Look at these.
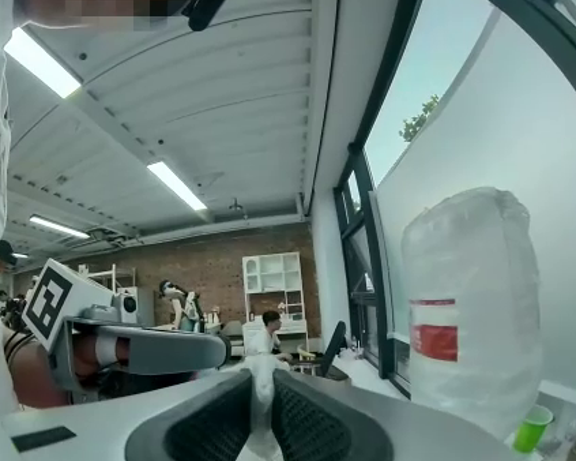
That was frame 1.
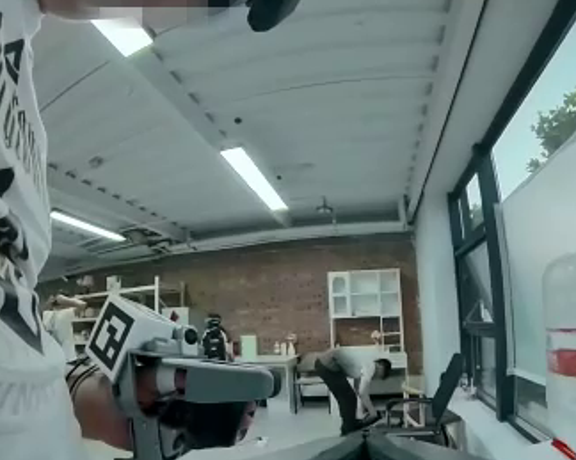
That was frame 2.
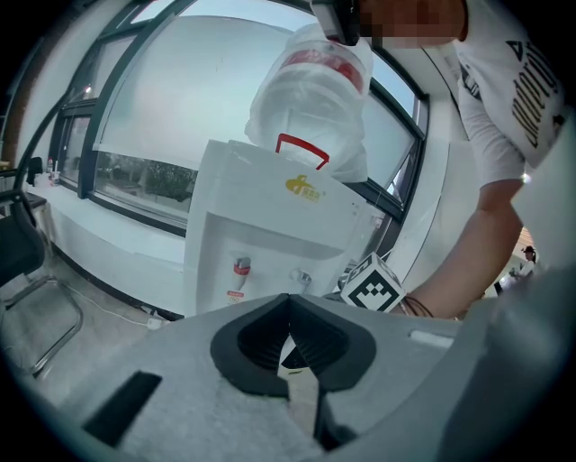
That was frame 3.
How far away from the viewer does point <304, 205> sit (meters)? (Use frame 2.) about 4.0 m
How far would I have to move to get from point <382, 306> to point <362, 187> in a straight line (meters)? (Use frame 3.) about 0.9 m
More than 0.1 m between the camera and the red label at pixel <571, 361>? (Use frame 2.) yes
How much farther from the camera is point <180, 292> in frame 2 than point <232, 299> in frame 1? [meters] 1.0 m
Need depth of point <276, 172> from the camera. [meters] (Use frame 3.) about 0.2 m
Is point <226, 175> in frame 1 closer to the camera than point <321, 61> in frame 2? no
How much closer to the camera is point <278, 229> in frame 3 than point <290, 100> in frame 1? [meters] 1.7 m
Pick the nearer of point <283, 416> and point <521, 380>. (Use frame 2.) point <521, 380>
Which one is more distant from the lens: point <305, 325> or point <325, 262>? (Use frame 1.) point <305, 325>
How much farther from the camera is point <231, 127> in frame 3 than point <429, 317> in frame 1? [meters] 0.3 m
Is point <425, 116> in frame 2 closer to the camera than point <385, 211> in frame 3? no
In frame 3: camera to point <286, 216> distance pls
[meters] about 0.2 m
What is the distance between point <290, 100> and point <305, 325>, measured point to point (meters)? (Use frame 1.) about 3.1 m
